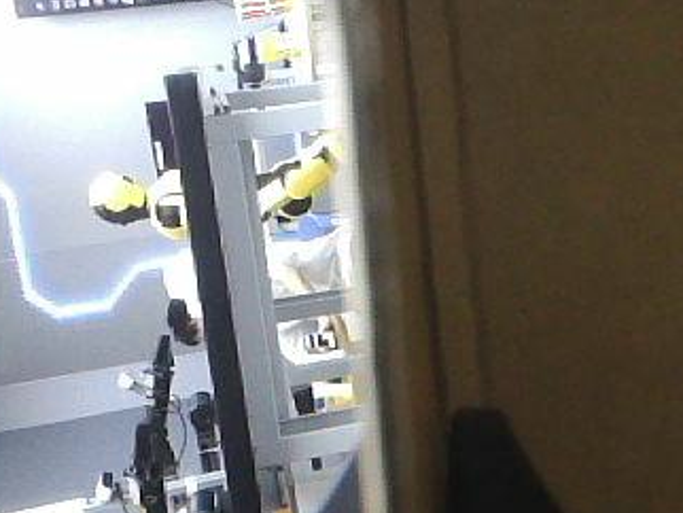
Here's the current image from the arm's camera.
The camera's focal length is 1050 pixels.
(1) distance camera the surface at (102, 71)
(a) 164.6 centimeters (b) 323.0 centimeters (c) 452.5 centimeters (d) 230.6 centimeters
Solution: c
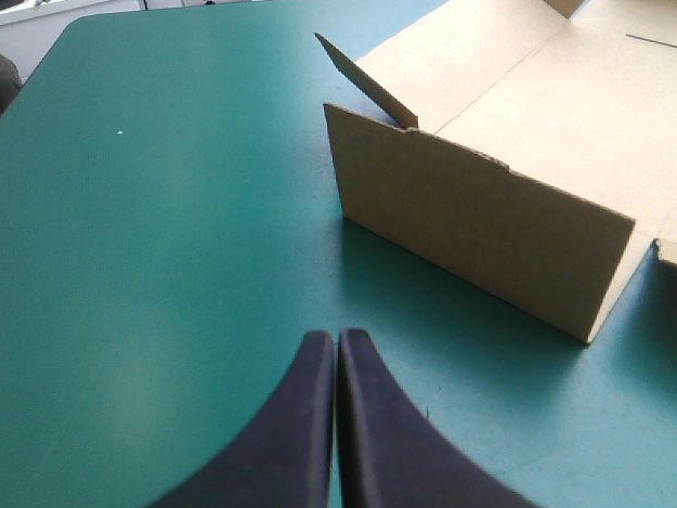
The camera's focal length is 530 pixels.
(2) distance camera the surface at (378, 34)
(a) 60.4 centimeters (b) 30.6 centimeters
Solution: a
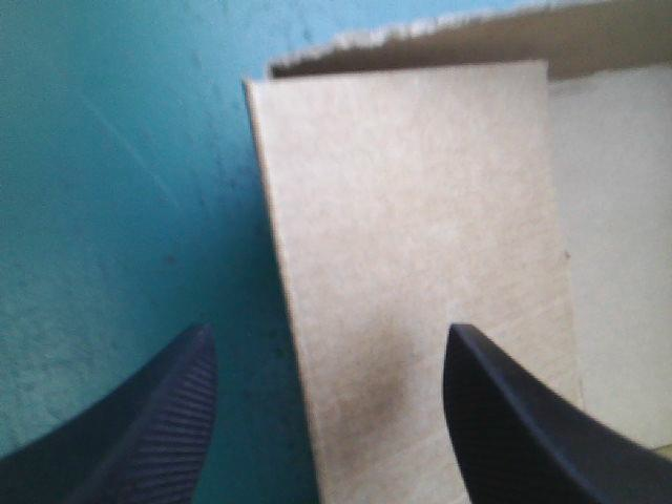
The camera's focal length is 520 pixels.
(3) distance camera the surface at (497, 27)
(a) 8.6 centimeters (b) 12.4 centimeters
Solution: b
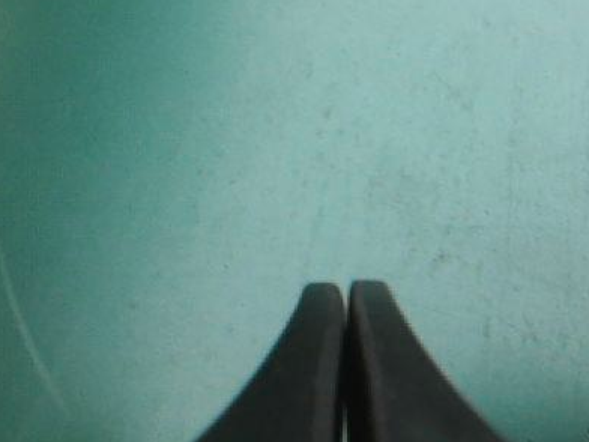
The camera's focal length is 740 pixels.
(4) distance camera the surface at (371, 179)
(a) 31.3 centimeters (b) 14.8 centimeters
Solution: a
